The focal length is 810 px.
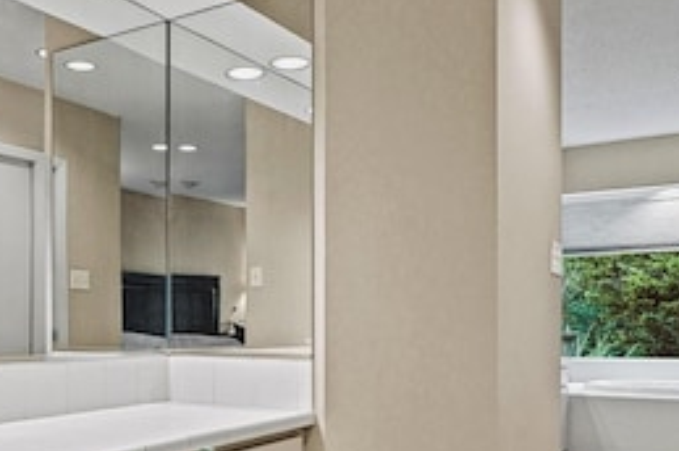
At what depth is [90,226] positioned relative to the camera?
2.69 m

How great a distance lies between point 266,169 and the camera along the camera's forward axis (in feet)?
9.48

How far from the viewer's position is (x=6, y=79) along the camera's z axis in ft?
7.71

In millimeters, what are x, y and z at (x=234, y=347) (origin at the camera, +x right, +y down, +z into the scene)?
(-383, 443, 2878)

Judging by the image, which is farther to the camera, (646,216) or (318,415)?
(646,216)

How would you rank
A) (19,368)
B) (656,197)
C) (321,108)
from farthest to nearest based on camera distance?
(656,197)
(321,108)
(19,368)

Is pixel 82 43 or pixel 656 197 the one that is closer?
pixel 82 43

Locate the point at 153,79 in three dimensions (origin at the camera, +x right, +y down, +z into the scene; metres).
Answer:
(-0.68, -0.51, 2.97)

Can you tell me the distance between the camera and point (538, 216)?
326 centimetres

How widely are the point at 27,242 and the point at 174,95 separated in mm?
889

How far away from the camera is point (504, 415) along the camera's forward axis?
2744mm

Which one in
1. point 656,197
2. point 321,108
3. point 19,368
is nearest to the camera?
point 19,368

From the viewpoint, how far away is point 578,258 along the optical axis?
7244 millimetres

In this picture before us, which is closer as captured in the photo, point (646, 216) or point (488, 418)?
point (488, 418)

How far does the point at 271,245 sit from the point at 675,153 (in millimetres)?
4736

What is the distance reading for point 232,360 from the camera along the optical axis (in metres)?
2.78

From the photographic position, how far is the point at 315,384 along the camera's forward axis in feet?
8.41

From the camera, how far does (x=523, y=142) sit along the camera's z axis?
307 cm

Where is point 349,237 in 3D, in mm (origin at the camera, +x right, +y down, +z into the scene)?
(24, 46, 2612)

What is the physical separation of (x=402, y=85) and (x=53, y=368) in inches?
55.6

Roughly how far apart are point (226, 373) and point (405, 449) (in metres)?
0.67

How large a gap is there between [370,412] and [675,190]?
487cm

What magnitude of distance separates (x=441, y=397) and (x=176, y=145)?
1321 mm
